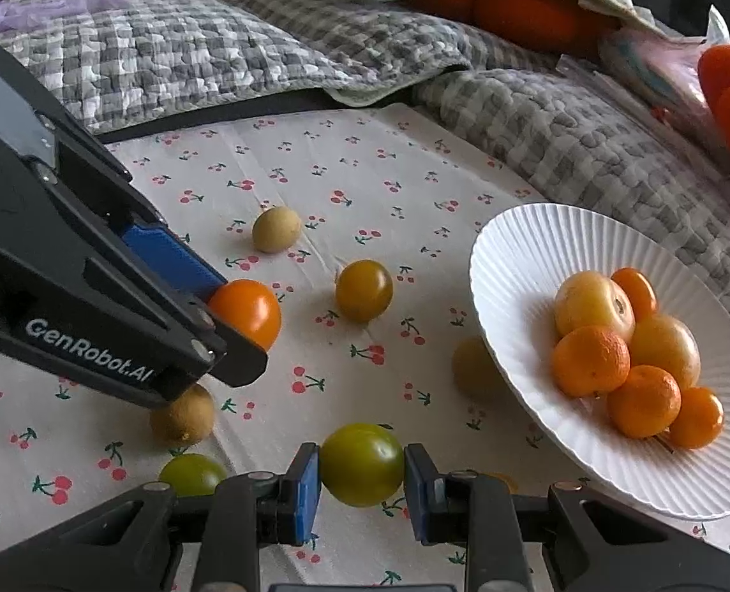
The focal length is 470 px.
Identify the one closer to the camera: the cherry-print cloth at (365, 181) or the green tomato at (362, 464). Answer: green tomato
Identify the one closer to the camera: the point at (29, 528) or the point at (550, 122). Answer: point at (29, 528)
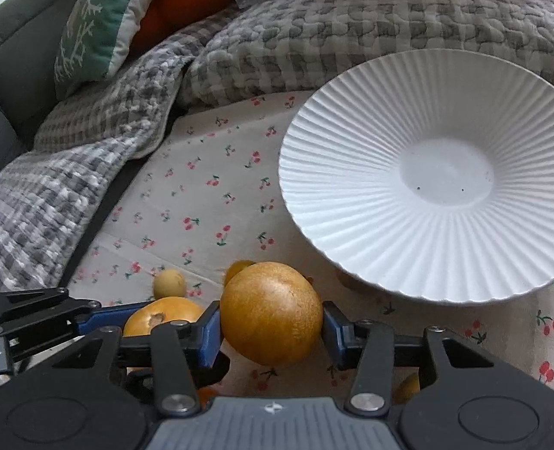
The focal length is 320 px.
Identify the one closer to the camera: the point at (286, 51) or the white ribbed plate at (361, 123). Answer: white ribbed plate at (361, 123)
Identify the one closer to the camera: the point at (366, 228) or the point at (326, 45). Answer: point at (366, 228)
